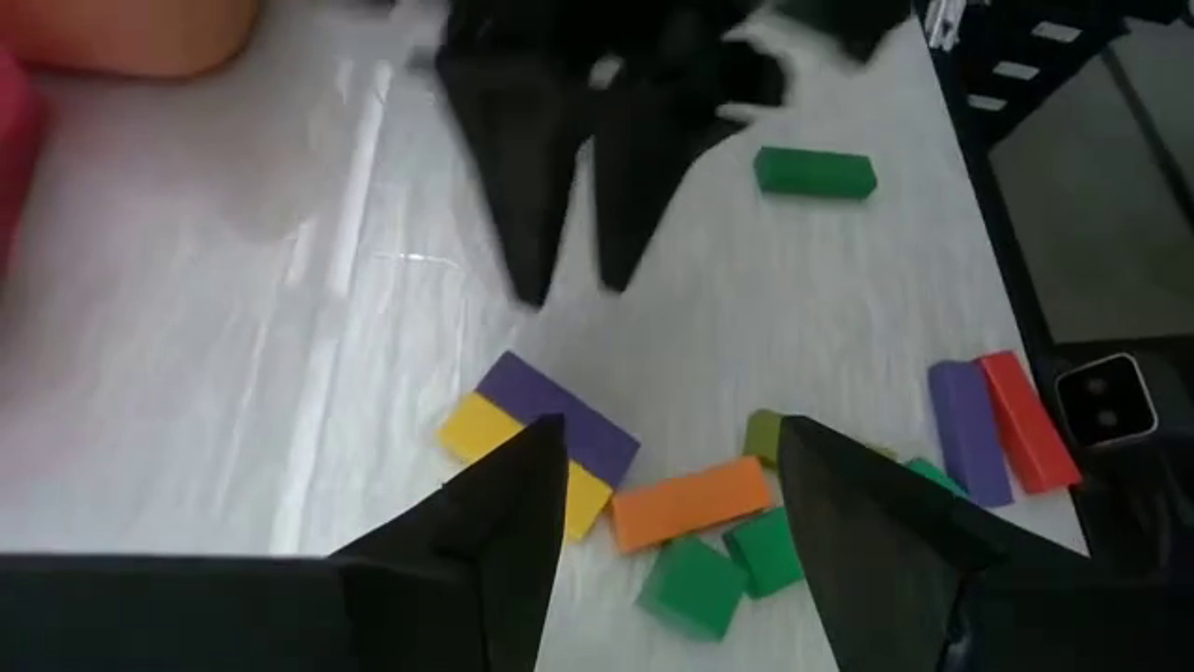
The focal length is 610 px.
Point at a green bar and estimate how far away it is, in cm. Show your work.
Position in the image: (793, 170)
Opposite edges: (754, 169), (875, 177)
Span in pixels = √((875 − 754)² + (177 − 169)²) = 121 px
True span ≈ 7.7 cm
Distance from the camera = focal length × true span ÷ span in pixels = 610 × 7.7 ÷ 121 = 38.8 cm
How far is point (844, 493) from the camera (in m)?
0.08
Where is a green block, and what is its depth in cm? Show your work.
Position in the image: (694, 587)
Opposite edges: (675, 626), (714, 549)
Span in pixels = √((714 − 675)² + (626 − 549)²) = 86 px
True span ≈ 3.3 cm
Distance from the camera = focal length × true span ÷ span in pixels = 610 × 3.3 ÷ 86 = 23.4 cm
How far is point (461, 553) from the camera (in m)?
0.06
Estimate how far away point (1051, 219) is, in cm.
167.3
